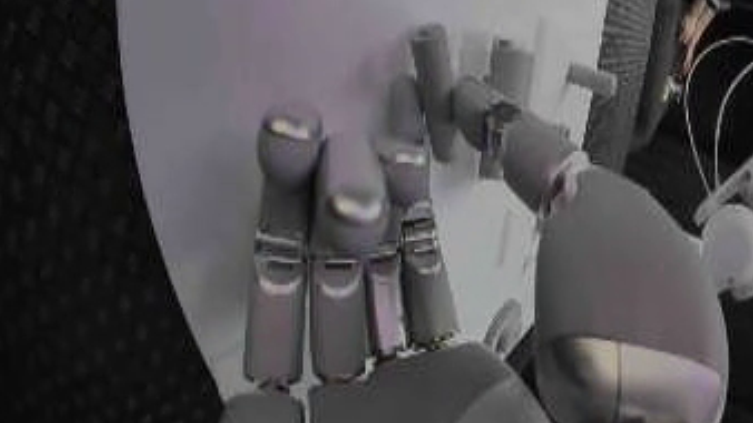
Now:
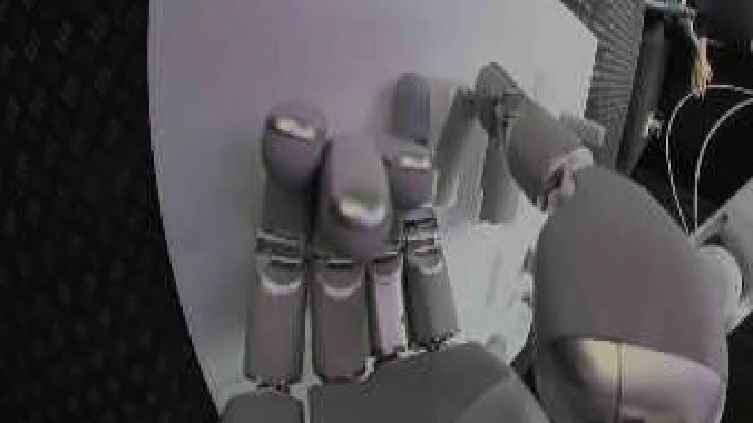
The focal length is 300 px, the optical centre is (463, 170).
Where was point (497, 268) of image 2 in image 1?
[509, 227]
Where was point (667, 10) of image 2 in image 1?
out of view
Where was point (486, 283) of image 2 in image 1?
[503, 249]
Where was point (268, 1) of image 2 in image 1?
out of view
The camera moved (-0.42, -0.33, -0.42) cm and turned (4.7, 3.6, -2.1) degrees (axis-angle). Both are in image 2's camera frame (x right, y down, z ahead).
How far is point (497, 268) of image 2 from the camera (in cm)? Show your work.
In image 1: (509, 227)
Lens distortion: too large to triangulate
Depth by eye ≈ 27.0 cm
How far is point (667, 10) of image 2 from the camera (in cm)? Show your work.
In image 1: out of view, so can't triangulate
Depth by eye ≈ 91.5 cm
